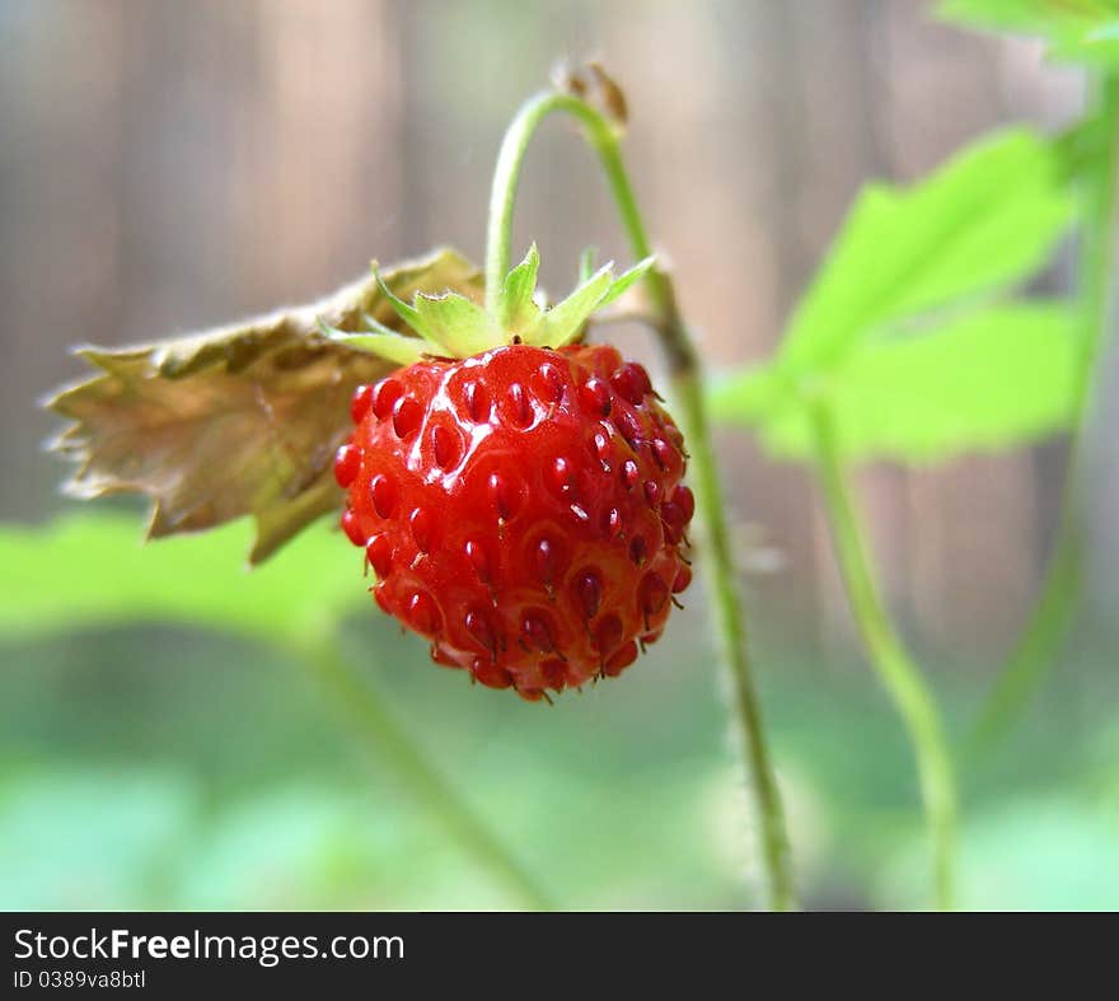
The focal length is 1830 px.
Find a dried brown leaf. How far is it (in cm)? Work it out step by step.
Pixel: (238, 410)
Edge pixels: (70, 490), (478, 291)
Apparent size = √((478 − 70)² + (490 − 291)²) = 454 px
Physical size ≈ 1.6 cm
Depth = focal length × physical size / apparent size = 1830 × 1.6 / 454 = 6.4 cm
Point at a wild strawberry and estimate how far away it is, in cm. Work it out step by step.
Pixel: (521, 508)
Edge pixels: (373, 336), (636, 656)
Apparent size = √((636 − 373)² + (656 − 336)²) = 414 px
Physical size ≈ 1.3 cm
Depth = focal length × physical size / apparent size = 1830 × 1.3 / 414 = 5.7 cm
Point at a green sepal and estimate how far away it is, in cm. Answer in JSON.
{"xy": [378, 341], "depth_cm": 6.1}
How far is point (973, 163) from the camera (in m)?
0.08
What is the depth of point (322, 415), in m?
0.07
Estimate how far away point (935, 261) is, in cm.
8.9
